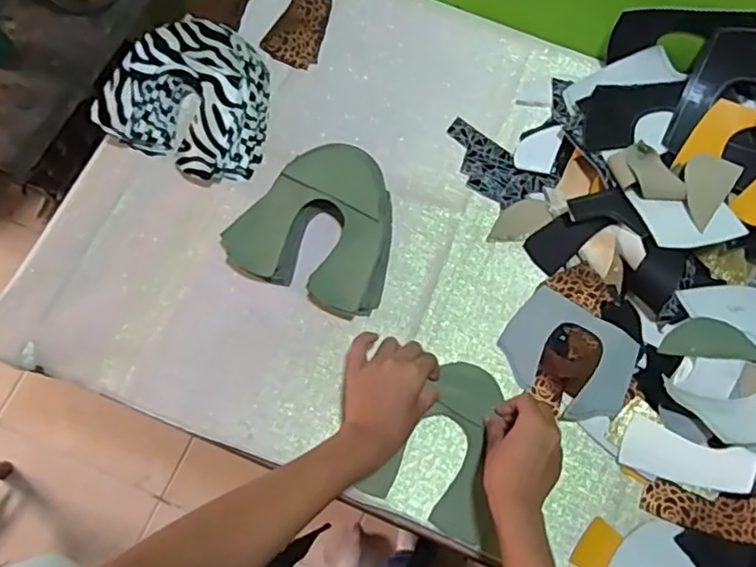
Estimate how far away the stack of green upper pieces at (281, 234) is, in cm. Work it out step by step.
Opposite edges: (334, 142), (334, 315)
Real span ~ 19.2 cm
Apparent span = 315 - 142 = 173 px
Focal length ~ 620 px
Depth = focal length * real span / apparent span = 620 * 19.2 / 173 = 68.8 cm
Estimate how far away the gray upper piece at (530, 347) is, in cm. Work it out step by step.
Opposite edges: (506, 325), (624, 401)
Real span ~ 15.1 cm
Apparent span = sqrt((624 - 506)**2 + (401 - 325)**2) = 140 px
Depth = focal length * real span / apparent span = 620 * 15.1 / 140 = 66.9 cm
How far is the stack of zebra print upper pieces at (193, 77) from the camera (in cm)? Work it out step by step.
Opposite edges: (92, 105), (269, 105)
Real span ~ 20.8 cm
Apparent span = 269 - 92 = 177 px
Depth = focal length * real span / apparent span = 620 * 20.8 / 177 = 72.9 cm
